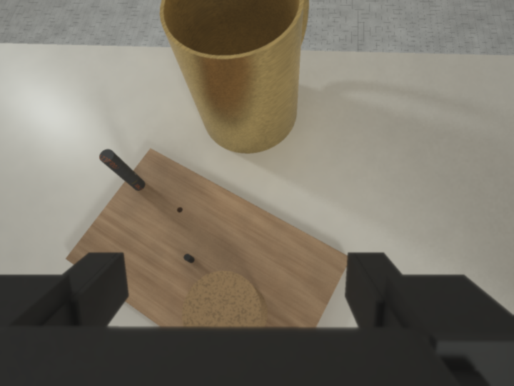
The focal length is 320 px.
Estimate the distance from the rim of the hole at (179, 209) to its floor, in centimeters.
0.6 centimetres

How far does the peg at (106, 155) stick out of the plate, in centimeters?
5.6 centimetres

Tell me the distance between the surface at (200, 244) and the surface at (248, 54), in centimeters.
14.8 centimetres

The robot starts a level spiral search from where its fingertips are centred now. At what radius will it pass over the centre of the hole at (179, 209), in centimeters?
9.8 centimetres

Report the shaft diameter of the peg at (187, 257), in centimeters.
0.5 centimetres

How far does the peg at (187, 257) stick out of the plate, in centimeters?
1.2 centimetres

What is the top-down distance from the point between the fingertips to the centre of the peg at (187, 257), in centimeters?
6.3 centimetres

